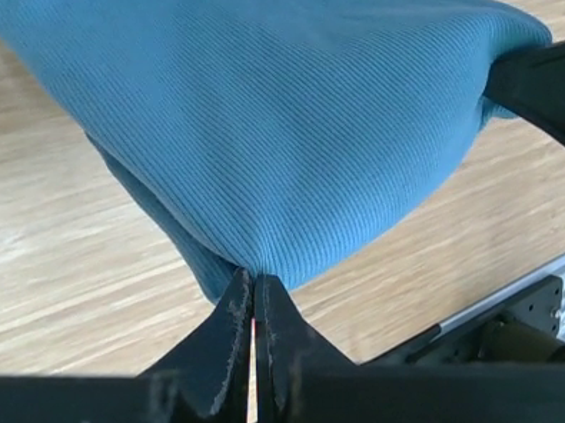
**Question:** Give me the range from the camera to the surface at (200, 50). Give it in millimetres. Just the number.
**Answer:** 193

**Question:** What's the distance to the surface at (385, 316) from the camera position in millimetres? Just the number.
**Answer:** 420

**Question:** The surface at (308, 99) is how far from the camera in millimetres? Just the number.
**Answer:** 175

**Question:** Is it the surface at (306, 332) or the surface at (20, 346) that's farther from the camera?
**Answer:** surface at (20, 346)

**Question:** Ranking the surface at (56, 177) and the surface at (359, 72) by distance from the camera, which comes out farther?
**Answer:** surface at (56, 177)

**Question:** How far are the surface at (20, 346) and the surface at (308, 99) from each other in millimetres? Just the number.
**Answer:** 196

